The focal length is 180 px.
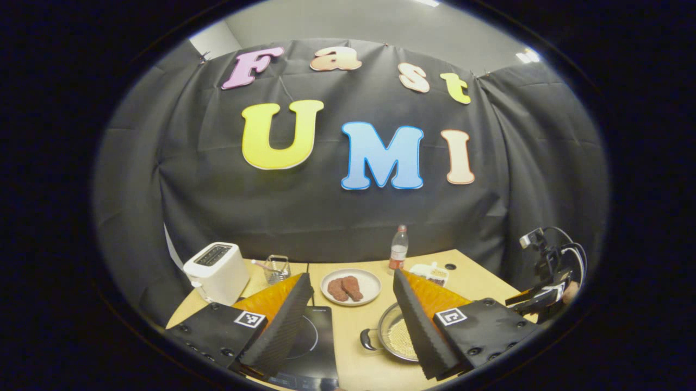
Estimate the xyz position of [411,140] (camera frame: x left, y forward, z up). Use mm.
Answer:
(-284, 692, 287)

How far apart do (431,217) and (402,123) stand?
506mm

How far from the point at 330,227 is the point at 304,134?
1.454 ft

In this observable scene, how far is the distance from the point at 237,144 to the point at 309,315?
750 millimetres

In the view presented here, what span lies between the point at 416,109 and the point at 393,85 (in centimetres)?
18.0

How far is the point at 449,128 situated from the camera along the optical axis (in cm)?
71.7

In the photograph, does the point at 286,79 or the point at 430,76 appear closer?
the point at 286,79

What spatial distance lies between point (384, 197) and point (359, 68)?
754 mm

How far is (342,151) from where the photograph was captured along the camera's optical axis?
67.0cm

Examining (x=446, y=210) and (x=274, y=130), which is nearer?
(x=274, y=130)

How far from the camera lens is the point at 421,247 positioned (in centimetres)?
74.0

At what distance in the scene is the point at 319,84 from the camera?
0.634 meters

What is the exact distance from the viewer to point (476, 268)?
0.533m

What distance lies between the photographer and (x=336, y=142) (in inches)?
26.09

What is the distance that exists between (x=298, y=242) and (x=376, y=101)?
79.3 cm

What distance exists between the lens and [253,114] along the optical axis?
594 mm

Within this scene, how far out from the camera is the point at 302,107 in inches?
24.67

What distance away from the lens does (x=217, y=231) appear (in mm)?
639

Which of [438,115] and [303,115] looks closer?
[303,115]

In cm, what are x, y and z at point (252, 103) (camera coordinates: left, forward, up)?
(43.4, 59.1, 48.3)

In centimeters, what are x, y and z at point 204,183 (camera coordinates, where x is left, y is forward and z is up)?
(64.8, 58.4, 7.0)
